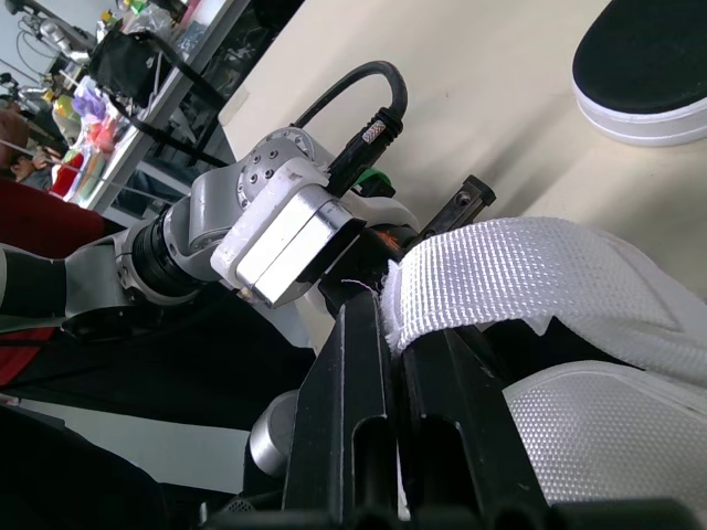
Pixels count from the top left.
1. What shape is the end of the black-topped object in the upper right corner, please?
Rounded
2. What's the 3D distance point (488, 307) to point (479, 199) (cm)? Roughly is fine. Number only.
11
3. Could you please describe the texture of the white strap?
A woven, mesh-like texture
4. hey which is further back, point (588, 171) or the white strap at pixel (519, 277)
point (588, 171)
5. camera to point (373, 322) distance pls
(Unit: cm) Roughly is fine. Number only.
8
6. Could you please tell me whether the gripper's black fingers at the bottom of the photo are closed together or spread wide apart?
The black fingers are closed together, with almost no gap between them.
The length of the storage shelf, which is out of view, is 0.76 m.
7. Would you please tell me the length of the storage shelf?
The storage shelf is 0.76 m long.
